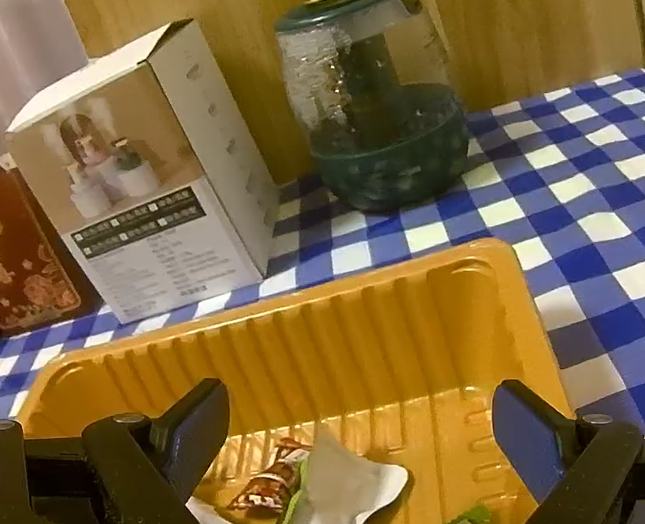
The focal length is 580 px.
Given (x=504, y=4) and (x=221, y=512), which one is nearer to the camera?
(x=221, y=512)

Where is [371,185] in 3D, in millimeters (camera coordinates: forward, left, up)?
(427, -35, 56)

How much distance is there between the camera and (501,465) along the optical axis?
240 millimetres

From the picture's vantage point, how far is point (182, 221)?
410mm

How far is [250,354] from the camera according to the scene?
0.970 feet

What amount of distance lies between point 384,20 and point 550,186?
0.542 feet

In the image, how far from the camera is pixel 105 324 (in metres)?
0.47

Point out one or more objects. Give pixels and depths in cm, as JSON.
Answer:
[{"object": "orange tray", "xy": [442, 288], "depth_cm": 26.9}]

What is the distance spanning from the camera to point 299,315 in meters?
0.28

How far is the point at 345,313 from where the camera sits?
0.919 ft

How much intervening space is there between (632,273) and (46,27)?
139.4 centimetres

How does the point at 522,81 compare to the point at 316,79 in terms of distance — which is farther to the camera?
the point at 522,81

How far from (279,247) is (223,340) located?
17.7 cm

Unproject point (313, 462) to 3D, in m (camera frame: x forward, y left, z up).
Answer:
(0.241, 0.005, -0.085)

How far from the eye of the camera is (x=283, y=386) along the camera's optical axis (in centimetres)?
30.0

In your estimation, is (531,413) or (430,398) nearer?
(531,413)

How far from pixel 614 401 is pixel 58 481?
0.24m

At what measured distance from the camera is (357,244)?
0.43m
